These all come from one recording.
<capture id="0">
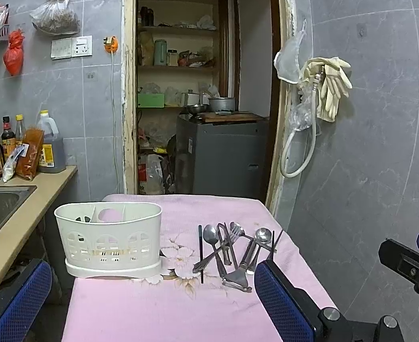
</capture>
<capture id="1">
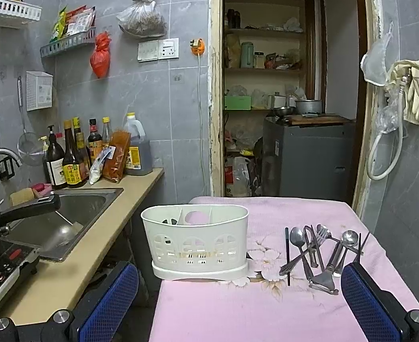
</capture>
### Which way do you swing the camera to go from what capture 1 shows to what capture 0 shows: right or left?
Right

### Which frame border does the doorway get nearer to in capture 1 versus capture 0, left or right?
Right

